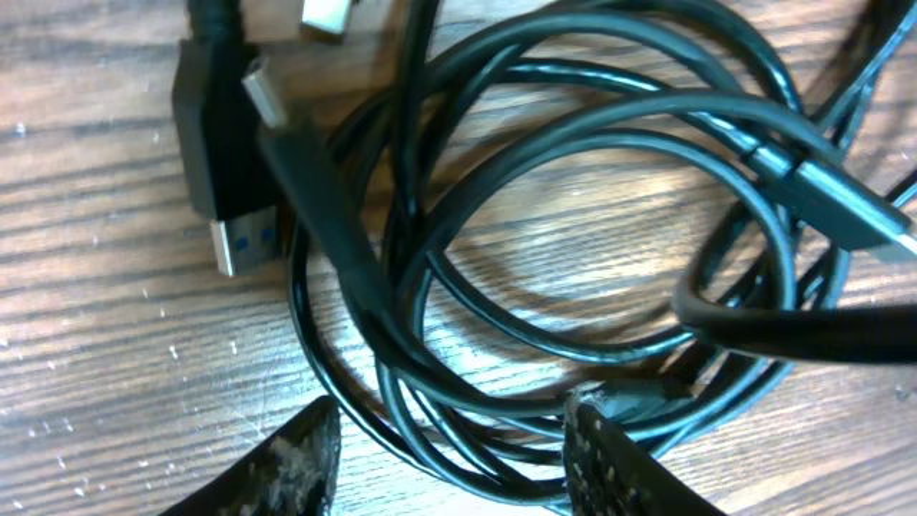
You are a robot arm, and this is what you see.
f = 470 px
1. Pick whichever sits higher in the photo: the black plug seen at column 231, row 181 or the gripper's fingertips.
The black plug seen at column 231, row 181 is higher in the photo.
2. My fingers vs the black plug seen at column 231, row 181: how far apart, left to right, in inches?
It comes to 1.5 in left.
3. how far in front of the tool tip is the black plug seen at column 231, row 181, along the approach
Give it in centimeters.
0.7 cm from the fingertips.
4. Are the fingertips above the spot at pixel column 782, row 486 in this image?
Yes.
